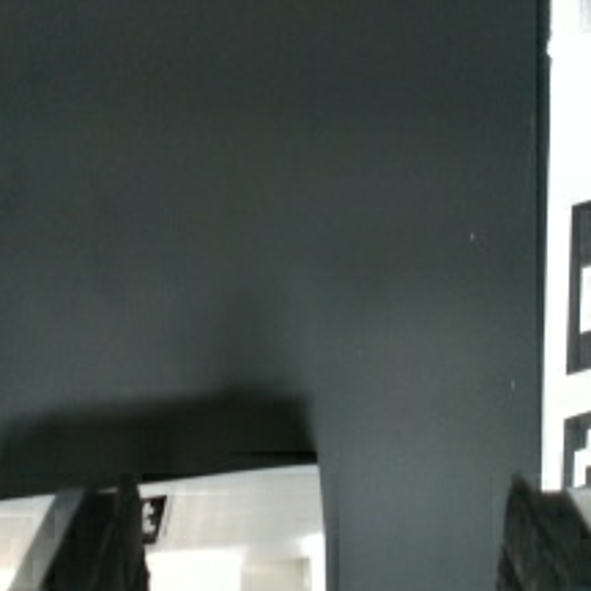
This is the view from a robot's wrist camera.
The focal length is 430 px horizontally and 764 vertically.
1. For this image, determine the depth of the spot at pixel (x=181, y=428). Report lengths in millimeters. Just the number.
205
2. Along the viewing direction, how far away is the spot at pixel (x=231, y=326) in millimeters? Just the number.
197
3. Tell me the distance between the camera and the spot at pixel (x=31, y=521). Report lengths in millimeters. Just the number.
199
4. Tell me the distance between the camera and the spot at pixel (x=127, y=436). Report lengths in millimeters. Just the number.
205
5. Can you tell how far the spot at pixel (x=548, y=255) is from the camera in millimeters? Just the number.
195
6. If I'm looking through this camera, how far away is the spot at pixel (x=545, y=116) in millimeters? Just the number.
183
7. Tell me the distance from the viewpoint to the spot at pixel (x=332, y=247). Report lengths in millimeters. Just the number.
191
